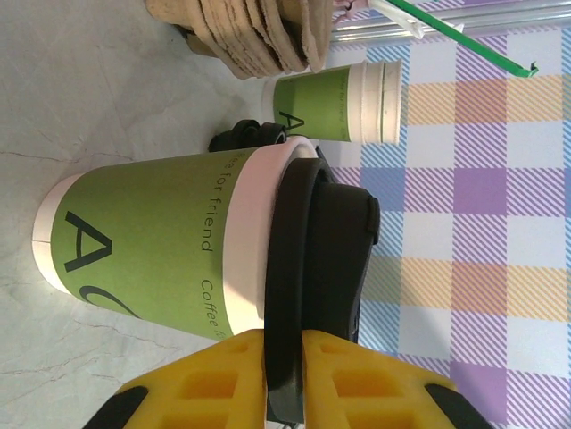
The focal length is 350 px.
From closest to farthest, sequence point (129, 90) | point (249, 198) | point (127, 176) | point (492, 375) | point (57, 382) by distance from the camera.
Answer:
1. point (249, 198)
2. point (127, 176)
3. point (57, 382)
4. point (129, 90)
5. point (492, 375)

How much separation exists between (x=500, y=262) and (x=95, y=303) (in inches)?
26.19

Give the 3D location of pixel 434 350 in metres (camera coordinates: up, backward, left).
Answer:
(-0.242, -0.624, -0.277)

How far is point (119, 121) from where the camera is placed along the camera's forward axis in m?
0.189

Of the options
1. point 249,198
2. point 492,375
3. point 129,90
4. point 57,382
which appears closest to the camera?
point 249,198

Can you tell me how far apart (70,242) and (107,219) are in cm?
2.2

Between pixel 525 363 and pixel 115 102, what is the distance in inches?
27.91

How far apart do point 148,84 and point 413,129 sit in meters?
0.606

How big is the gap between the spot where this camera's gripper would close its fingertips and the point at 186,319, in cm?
4.2

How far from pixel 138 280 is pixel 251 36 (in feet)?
0.455

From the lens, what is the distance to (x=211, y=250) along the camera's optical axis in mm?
107

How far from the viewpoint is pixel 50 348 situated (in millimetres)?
156

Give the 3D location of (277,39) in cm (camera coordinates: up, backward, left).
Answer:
(9.3, -18.6, 0.1)

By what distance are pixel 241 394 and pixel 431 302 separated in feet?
2.153

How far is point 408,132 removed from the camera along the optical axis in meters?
0.701

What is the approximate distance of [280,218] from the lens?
97 millimetres

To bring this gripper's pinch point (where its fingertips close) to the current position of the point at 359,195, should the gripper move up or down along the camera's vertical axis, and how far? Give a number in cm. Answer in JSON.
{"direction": "up", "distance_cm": 4.2}

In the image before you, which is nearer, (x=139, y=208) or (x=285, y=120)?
(x=139, y=208)

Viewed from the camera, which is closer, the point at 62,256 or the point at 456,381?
the point at 62,256

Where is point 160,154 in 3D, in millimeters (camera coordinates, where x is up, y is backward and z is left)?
(39, -223, 77)

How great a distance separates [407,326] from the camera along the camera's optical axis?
64.4 cm

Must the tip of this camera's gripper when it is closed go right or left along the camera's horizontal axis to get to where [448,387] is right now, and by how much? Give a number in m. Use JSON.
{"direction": "right", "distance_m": 0.029}

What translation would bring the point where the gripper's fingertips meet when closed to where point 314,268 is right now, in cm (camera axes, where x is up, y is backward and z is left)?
(2.0, -0.7, -0.9)

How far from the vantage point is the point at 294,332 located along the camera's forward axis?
0.290 ft

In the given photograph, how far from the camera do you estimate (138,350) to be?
0.693 feet

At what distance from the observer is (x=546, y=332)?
581 millimetres

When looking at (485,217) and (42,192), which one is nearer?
(42,192)
